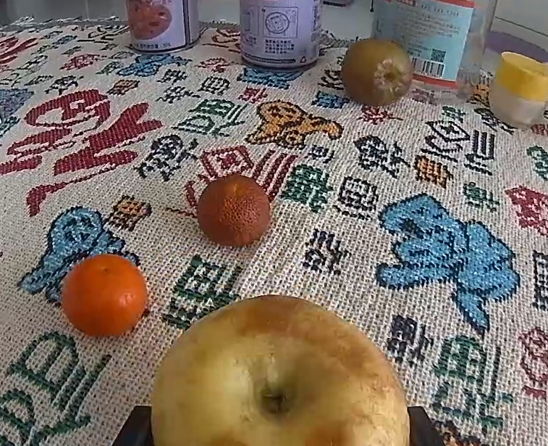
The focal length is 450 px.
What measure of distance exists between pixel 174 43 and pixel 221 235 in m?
0.253

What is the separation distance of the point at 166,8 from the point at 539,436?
0.386 meters

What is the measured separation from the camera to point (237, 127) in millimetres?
273

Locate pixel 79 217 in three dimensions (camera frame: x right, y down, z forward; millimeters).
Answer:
(-98, -5, 213)

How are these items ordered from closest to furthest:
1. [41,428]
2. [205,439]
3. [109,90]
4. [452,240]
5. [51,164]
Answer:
[205,439] → [41,428] → [452,240] → [51,164] → [109,90]

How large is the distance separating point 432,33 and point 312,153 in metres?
0.128

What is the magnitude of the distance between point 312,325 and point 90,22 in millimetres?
512

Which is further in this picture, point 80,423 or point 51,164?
point 51,164

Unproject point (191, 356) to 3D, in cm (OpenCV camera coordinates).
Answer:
(-1.7, 2.8, 9.0)

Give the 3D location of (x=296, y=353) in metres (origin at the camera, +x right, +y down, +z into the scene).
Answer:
(0.005, 0.027, 0.089)

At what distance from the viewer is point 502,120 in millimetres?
303

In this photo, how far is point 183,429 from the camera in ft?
0.259

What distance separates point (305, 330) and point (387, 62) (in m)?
0.232

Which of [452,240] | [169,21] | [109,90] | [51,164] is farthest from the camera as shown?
[169,21]

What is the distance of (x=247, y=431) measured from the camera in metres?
0.076

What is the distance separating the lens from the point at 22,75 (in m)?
0.362

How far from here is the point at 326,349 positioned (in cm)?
9.0

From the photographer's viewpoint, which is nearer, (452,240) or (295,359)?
(295,359)

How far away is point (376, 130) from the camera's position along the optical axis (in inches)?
10.72

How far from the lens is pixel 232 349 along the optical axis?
0.293 ft

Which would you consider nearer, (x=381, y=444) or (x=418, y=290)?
(x=381, y=444)

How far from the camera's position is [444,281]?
0.610ft

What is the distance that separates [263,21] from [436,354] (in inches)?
10.28
